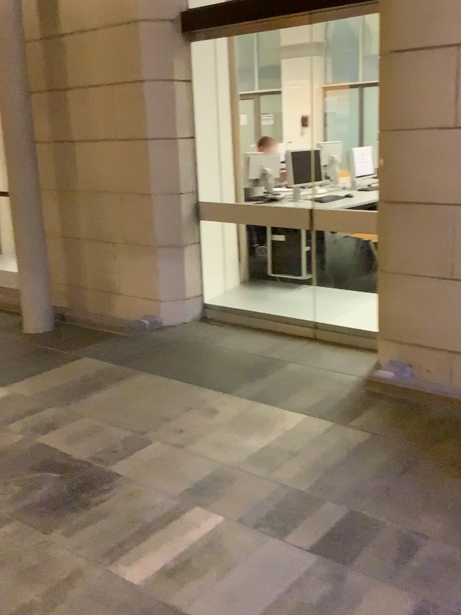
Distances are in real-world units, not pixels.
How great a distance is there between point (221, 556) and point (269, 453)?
72cm

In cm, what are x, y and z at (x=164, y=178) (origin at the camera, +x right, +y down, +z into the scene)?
(-47, -91, 478)

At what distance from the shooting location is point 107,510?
2.61 metres

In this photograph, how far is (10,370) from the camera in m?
4.17

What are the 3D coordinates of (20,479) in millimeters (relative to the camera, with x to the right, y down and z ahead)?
(-869, 709, 2883)

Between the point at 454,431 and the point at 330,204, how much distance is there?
5.58 ft

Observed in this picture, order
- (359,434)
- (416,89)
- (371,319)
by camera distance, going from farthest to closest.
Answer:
(371,319)
(416,89)
(359,434)

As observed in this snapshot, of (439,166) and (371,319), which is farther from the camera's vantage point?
(371,319)

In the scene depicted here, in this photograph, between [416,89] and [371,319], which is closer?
[416,89]

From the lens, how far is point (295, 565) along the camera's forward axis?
225cm

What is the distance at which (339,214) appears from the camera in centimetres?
421

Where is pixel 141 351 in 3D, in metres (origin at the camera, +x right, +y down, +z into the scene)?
(-0.57, 0.28, 4.42)

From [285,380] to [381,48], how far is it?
6.11 ft

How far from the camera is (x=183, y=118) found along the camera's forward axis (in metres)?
4.69

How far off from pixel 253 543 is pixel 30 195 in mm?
3265

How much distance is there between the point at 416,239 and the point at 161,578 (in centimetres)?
220

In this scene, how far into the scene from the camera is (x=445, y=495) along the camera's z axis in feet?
8.51

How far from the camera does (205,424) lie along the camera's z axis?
130 inches

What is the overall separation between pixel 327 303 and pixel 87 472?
2.40 m

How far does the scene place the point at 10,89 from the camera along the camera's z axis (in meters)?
4.62

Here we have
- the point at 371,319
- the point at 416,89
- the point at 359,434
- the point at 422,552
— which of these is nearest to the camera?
the point at 422,552

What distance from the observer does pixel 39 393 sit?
380 cm
